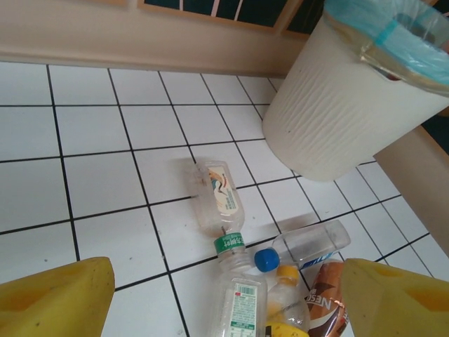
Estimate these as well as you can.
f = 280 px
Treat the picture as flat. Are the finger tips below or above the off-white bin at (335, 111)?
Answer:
below
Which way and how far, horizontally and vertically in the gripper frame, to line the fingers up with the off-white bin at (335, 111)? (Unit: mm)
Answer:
177 mm to the right, 42 mm down
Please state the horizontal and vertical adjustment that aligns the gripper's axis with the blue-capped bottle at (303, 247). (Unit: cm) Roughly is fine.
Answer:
12 cm to the right, 22 cm down
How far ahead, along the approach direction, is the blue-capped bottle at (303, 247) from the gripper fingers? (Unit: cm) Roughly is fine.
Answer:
26 cm
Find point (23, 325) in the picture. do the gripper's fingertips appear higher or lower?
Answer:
higher
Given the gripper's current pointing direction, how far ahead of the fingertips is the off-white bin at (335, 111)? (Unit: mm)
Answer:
372 mm
